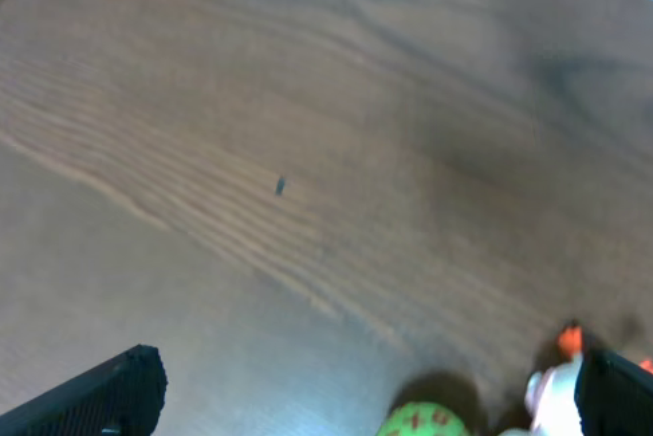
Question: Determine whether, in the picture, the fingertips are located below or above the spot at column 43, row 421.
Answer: In the picture, the fingertips are above the spot at column 43, row 421.

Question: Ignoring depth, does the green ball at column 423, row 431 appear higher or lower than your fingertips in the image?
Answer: The green ball at column 423, row 431 is lower in the image.

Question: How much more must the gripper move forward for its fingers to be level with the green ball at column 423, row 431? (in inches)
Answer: 4.1in in the pointing direction.

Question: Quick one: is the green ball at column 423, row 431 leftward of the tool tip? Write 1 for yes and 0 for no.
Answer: 0

